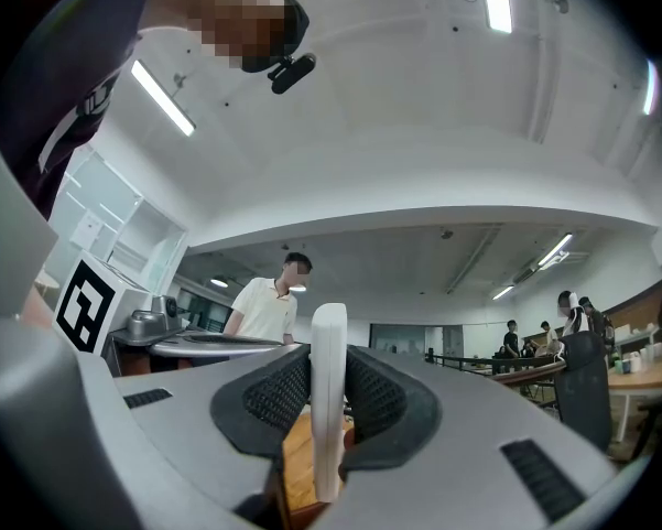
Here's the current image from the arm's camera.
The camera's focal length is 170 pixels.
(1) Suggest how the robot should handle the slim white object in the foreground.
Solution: Grip its flat sides gently and evenly.
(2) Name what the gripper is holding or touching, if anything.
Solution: A slim white object
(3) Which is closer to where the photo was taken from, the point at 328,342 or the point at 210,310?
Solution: the point at 328,342
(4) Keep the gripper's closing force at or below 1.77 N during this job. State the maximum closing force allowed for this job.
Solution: 1.77 N
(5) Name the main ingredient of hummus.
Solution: Chickpeas
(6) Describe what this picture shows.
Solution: A wide-angle view from a gripper shows its dark textured fingers around a slim white object in a bright white room, with a person in a cap close by and several other people further back.
